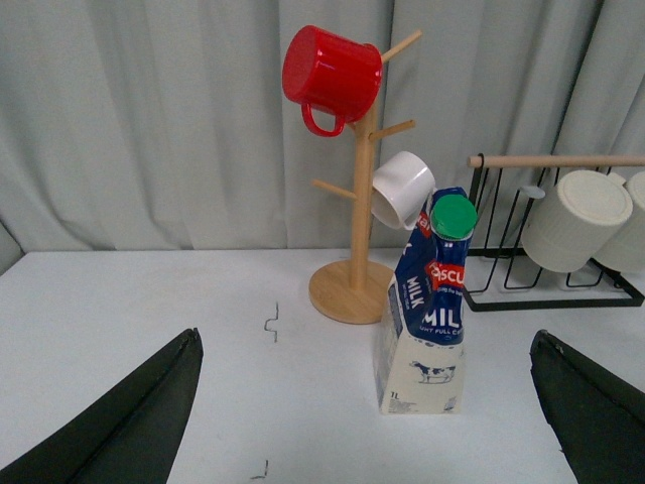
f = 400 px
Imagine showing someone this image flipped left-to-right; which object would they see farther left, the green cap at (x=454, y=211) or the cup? the green cap
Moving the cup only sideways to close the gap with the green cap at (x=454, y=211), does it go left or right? right
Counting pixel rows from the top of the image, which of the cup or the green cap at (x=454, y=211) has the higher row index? the green cap
